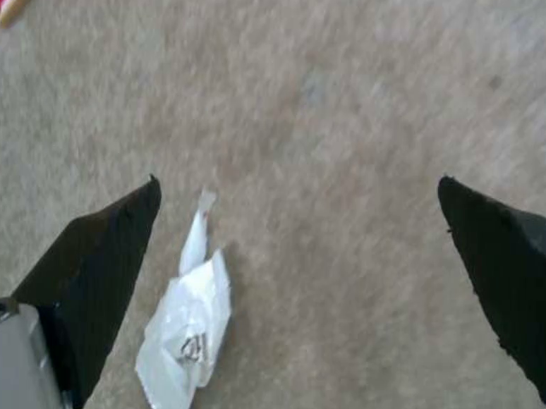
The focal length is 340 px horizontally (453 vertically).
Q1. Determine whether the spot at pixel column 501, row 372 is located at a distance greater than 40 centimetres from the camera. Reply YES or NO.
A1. NO.

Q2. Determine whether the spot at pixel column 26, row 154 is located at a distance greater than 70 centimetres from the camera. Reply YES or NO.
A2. NO.

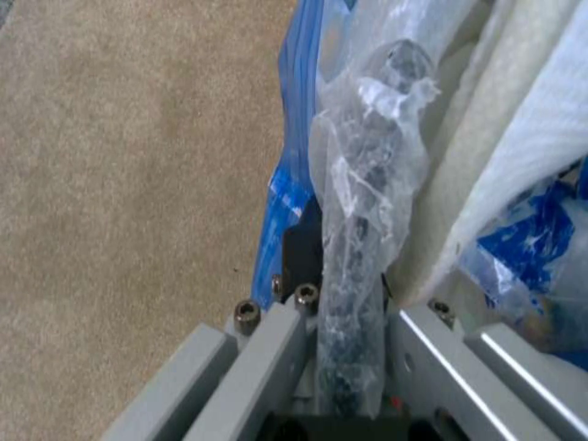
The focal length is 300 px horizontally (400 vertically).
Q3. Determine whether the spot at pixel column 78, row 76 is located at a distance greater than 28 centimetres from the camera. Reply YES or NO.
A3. YES.

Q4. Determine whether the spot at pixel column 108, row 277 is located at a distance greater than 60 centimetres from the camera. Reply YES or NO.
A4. NO.

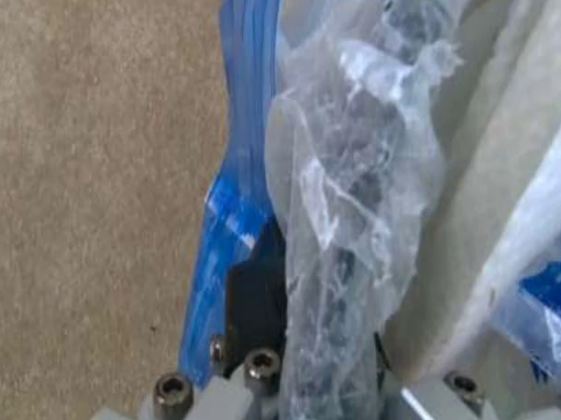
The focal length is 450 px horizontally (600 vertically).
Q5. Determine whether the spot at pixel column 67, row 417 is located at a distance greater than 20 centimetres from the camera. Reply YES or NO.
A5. YES.

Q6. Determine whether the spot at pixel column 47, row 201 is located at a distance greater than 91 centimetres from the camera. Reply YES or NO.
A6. NO.

